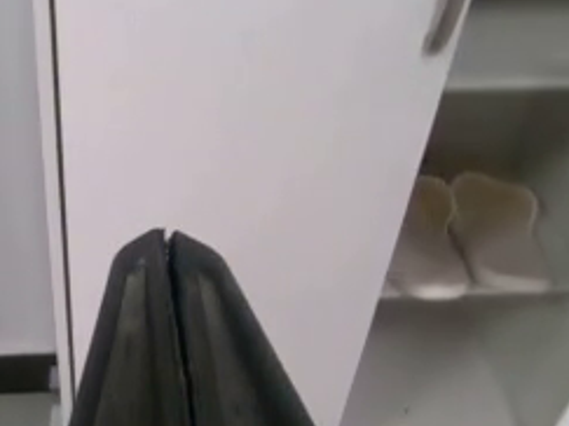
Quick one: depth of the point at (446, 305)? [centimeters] 98.1 centimeters
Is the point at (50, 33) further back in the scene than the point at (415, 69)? no
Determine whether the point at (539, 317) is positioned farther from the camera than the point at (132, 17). yes
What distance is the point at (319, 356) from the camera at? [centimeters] 64.7 centimeters
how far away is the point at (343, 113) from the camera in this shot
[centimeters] 51.3 centimeters
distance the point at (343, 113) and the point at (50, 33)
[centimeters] 18.7 centimeters
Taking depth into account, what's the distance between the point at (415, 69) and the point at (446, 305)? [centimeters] 52.5 centimeters
